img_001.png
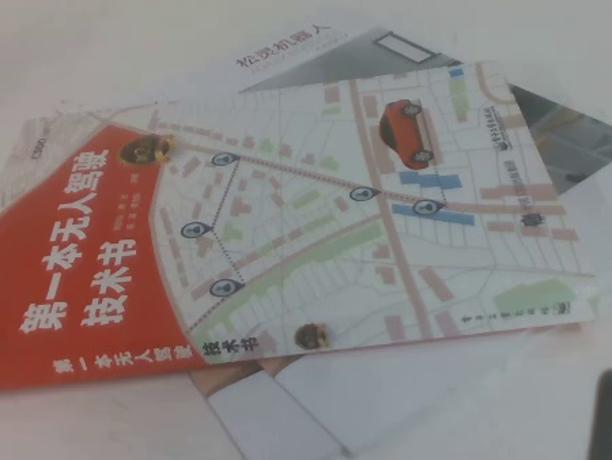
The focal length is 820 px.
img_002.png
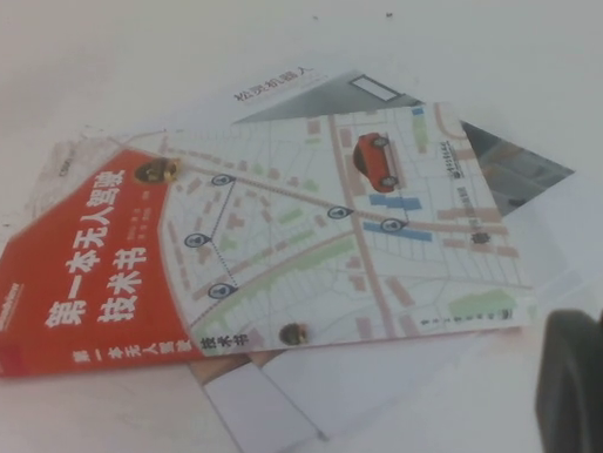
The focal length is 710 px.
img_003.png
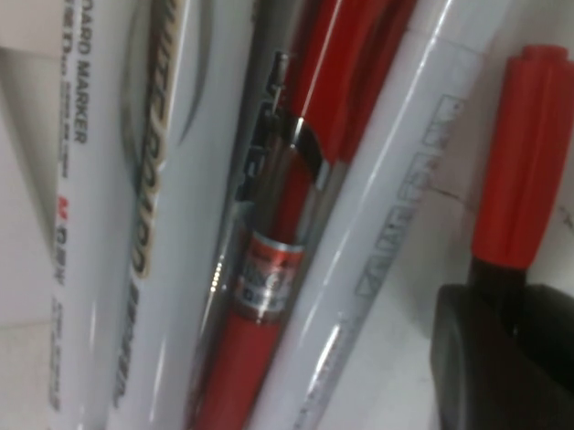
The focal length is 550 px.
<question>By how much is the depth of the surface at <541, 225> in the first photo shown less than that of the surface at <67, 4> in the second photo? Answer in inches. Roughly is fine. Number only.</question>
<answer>15</answer>
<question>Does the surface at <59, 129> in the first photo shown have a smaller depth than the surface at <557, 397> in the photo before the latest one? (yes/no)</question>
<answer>No.</answer>
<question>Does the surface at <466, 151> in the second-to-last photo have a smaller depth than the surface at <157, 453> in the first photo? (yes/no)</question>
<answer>No.</answer>
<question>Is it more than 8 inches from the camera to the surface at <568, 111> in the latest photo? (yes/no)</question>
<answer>No.</answer>
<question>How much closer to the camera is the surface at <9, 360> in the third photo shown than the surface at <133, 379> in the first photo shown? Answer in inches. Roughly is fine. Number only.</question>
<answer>7</answer>
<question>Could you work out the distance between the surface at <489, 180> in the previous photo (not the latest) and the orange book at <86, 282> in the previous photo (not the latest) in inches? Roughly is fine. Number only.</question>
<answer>9</answer>
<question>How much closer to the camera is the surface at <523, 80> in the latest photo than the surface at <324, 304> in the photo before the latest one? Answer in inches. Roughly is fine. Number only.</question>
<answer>8</answer>
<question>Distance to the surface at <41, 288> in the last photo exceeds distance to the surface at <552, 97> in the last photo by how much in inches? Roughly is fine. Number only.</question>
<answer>1</answer>
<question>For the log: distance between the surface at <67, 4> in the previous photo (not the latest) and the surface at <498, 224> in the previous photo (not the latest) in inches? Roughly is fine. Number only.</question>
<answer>21</answer>
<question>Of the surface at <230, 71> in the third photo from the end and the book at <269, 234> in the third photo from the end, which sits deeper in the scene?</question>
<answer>surface at <230, 71> in the third photo from the end</answer>
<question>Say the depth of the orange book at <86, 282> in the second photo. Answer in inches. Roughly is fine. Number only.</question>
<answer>13</answer>
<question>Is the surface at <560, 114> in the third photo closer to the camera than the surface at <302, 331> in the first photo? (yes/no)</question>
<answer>Yes.</answer>
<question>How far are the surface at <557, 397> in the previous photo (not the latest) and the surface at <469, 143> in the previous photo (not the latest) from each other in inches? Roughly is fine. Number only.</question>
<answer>12</answer>
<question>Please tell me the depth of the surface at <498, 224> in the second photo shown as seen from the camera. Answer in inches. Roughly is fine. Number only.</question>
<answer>13</answer>
